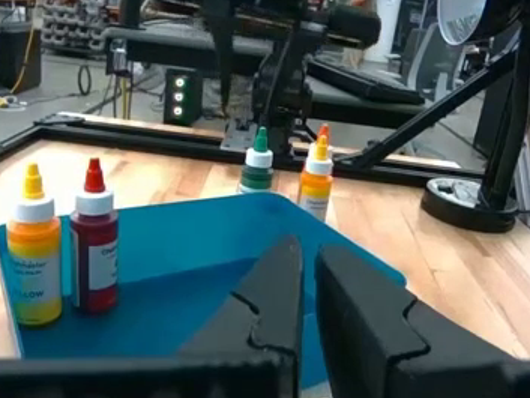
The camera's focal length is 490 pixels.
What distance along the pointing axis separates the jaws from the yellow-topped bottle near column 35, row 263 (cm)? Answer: About 20.8cm.
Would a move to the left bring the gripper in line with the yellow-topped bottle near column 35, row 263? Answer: Yes.
